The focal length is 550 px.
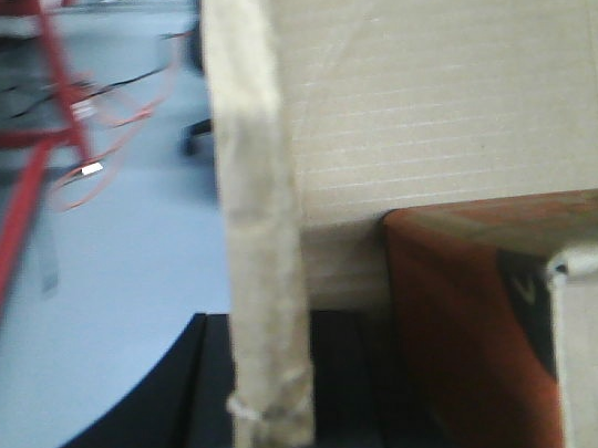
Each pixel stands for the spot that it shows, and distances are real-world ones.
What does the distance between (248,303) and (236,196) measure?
0.014m

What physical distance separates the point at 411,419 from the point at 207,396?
29 millimetres

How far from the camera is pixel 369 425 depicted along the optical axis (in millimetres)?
77

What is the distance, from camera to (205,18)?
2.66 inches

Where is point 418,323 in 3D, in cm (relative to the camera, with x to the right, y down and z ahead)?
(3.7, 3.1, 17.7)

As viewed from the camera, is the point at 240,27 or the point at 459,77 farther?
the point at 459,77

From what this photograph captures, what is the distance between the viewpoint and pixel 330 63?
23.1cm

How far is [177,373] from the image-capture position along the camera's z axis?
0.281ft

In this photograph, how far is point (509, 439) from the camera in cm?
12.2

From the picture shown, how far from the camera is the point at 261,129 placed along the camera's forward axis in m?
0.067

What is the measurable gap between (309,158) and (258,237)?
166mm

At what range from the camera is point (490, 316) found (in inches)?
4.64

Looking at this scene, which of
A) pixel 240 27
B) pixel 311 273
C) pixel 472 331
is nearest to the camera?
pixel 240 27

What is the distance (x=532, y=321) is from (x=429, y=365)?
0.074 m

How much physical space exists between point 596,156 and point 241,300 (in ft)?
0.752

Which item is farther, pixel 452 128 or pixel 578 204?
pixel 452 128

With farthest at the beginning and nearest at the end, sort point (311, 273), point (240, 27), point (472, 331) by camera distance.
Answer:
point (311, 273)
point (472, 331)
point (240, 27)

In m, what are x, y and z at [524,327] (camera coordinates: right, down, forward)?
(0.041, 0.019, 0.105)

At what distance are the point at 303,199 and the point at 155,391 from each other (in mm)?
155

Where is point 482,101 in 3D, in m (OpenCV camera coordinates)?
(0.079, -0.054, 0.241)

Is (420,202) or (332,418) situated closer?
(332,418)

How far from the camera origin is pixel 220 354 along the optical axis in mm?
93

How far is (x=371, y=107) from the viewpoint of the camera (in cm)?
23.5
